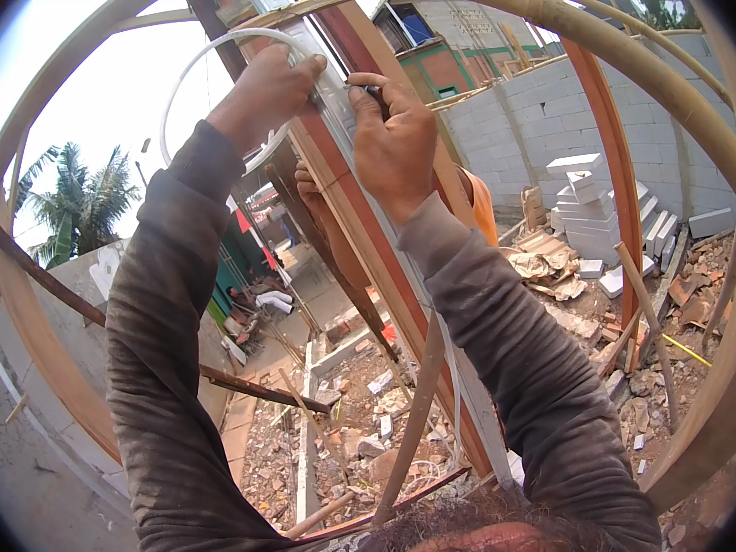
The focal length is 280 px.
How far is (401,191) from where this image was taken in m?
0.229

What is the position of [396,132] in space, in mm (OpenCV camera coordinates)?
(24, -120, 216)

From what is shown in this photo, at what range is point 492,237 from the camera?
78.3 cm

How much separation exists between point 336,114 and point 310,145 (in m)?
0.110

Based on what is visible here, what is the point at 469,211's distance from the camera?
46.6 centimetres

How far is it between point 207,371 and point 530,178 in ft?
14.821

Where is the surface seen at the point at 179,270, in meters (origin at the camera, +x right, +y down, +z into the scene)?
(-0.150, -0.005, 0.190)

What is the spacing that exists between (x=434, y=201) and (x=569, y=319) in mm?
2462

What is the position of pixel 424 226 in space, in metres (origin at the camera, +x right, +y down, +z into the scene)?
(0.047, -0.042, 0.233)

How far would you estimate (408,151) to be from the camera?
0.710 ft

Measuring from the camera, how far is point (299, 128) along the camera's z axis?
1.184 ft

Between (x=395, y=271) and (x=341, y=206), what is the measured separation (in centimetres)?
13.1

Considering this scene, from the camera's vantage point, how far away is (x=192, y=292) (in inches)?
8.20

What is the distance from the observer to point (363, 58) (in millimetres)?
376

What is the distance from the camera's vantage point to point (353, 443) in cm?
180.8

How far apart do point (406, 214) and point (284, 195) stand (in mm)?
506

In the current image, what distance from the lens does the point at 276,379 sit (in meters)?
4.035

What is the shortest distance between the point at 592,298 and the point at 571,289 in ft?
0.798
